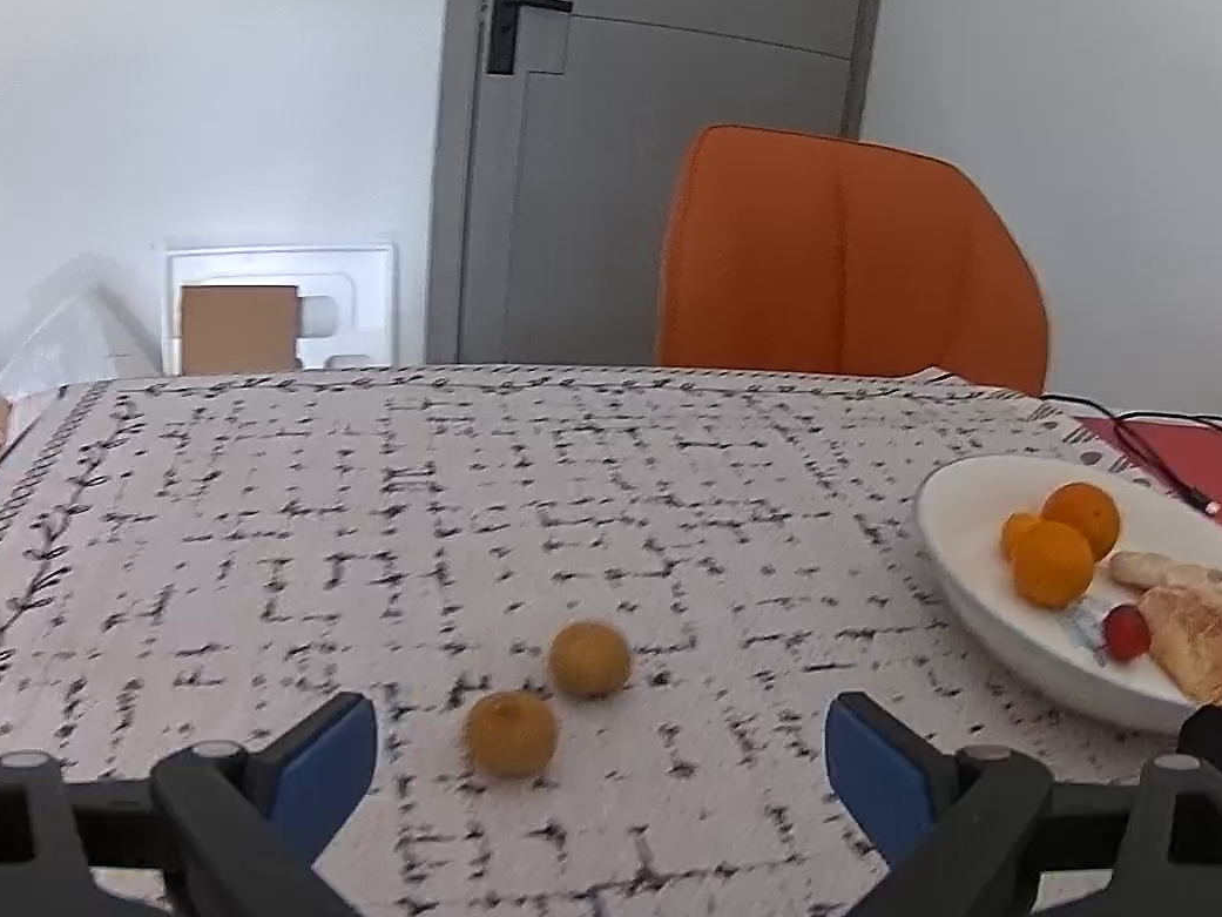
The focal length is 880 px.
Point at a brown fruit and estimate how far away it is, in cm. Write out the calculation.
Location: (591, 660)
Edges: (548, 659), (630, 659)
Size in the image = 630 - 548 = 82 px
True size ~ 2.7 cm
Distance = focal length * true size / size in the image = 880 * 2.7 / 82 = 29.0 cm
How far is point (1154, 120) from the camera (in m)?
0.962
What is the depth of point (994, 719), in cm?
29.6
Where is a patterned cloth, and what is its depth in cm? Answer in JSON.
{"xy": [180, 559], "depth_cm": 32.9}
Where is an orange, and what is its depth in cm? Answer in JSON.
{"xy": [1080, 506], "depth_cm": 38.0}
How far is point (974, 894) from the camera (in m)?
0.068
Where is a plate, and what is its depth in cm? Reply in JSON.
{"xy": [963, 506], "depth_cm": 38.8}
